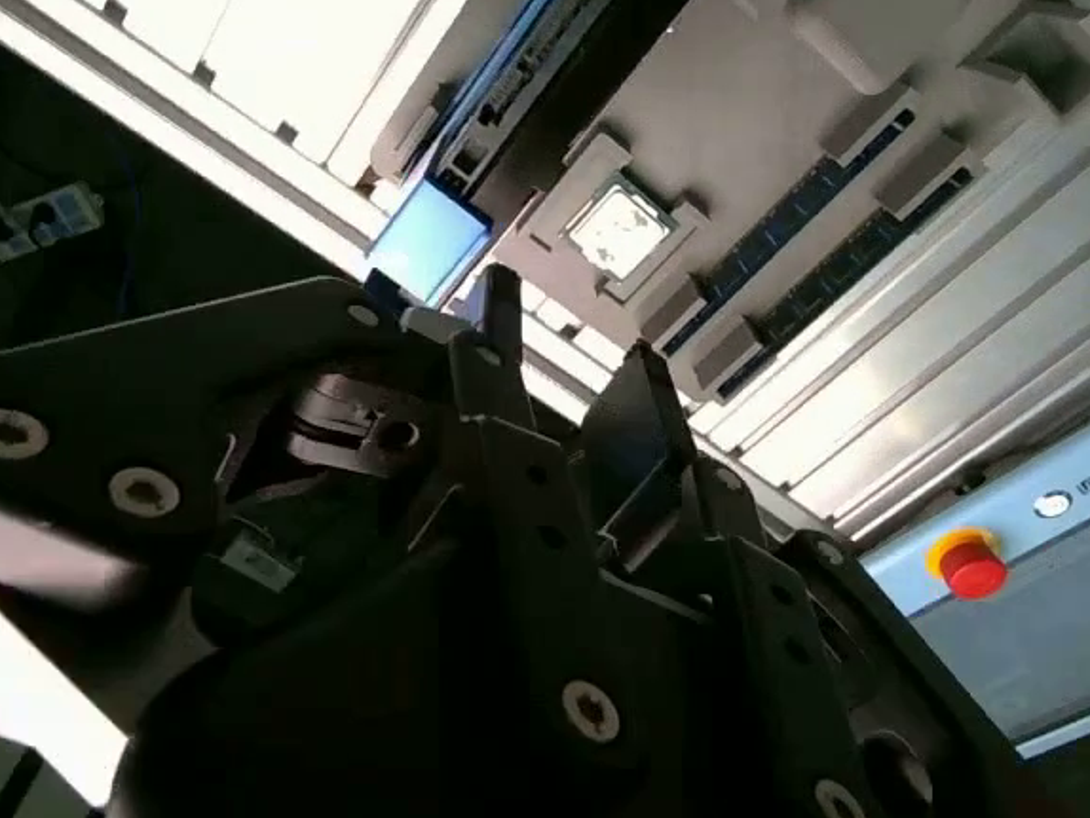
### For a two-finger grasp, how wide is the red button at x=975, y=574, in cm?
3.2 cm

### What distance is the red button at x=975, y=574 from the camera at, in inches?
15.3 in

